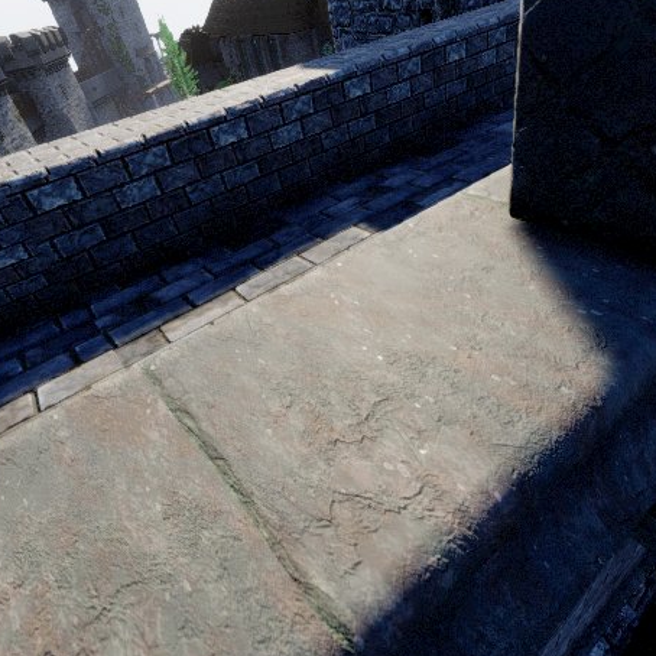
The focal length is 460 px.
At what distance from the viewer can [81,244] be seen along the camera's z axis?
394 centimetres

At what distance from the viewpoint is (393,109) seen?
5250mm

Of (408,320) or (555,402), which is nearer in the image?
(555,402)

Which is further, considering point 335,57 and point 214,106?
point 335,57

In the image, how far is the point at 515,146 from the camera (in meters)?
1.48

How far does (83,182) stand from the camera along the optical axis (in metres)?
3.78

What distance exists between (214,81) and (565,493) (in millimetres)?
70993

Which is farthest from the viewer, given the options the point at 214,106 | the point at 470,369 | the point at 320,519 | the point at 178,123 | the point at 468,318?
the point at 214,106

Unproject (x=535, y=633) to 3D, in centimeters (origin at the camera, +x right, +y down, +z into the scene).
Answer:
(46, 68, 97)

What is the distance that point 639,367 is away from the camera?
1009mm

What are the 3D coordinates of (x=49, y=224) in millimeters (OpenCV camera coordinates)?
(-2144, -788, 3752)

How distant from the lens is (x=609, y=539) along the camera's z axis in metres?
1.09

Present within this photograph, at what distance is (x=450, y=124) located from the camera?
230 inches

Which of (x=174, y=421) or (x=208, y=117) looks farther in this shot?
(x=208, y=117)

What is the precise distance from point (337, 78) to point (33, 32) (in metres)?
69.7

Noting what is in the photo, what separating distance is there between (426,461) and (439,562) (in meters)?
0.19

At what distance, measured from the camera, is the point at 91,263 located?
404 centimetres

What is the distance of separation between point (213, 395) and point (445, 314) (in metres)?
0.65

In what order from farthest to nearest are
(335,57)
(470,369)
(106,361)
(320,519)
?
(335,57) > (106,361) > (470,369) > (320,519)

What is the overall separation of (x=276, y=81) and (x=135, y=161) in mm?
1752

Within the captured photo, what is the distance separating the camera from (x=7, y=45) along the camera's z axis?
5513cm

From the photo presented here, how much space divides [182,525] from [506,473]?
0.63m

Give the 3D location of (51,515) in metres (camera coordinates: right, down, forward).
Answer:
(-0.57, 0.39, 0.97)
